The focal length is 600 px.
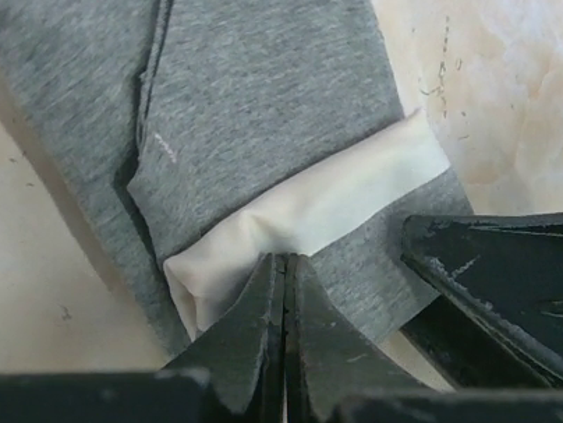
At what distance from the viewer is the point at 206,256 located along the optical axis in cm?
14.2

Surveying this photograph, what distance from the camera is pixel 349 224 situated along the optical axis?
156 millimetres

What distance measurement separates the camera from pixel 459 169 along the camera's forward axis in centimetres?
20.0

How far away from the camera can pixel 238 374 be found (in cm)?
7.8

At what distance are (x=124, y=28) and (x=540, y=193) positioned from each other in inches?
6.36

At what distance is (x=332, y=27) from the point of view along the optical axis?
0.16 meters

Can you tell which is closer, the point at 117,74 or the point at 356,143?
the point at 117,74

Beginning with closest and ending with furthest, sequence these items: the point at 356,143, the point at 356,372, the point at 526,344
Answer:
the point at 356,372 < the point at 526,344 < the point at 356,143

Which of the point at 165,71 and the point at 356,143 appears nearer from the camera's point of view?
the point at 165,71

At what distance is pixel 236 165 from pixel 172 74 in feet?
0.09

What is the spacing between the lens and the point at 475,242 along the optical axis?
0.492 feet

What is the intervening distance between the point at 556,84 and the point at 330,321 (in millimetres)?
170

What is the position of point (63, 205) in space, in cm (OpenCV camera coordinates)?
(-4.9, -0.1, 13.5)

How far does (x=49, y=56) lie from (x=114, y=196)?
0.109 ft

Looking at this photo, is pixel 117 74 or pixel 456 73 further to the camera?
pixel 456 73

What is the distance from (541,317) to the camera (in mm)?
139

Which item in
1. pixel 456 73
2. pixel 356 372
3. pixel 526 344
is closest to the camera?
pixel 356 372

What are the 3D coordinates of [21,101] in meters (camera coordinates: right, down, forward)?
(-0.055, -0.023, 0.126)

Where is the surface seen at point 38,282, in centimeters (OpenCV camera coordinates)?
(-5.4, 1.6, 13.4)

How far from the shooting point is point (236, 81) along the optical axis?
0.15 m

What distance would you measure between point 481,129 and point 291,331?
13.5cm

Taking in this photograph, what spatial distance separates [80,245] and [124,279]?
0.51 inches

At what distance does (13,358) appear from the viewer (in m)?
0.13
